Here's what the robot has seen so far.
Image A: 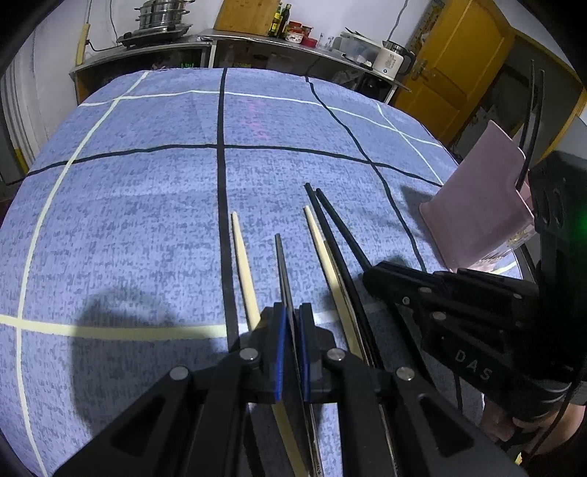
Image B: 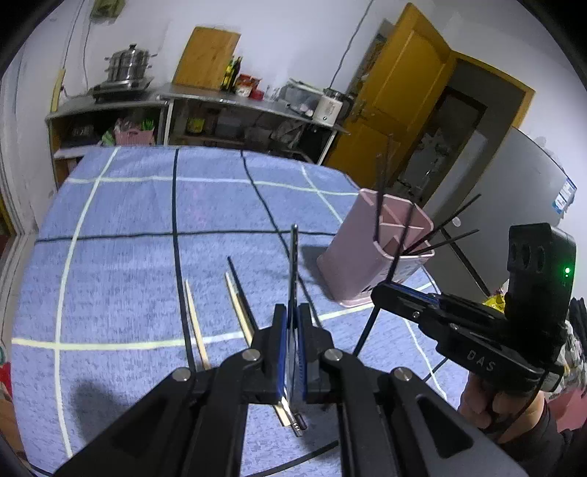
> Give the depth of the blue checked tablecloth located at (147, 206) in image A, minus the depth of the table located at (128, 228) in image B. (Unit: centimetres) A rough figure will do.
-13cm
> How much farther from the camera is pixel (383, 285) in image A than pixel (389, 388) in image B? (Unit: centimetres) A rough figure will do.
7cm
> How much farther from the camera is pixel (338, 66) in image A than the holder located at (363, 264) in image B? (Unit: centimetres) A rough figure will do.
78cm
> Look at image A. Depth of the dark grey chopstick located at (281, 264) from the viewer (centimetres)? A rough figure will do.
14cm
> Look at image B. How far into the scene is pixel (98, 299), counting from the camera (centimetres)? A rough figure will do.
18cm
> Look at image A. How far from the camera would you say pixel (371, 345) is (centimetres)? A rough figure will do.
13cm
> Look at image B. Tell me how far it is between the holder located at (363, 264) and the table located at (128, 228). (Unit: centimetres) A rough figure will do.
33cm
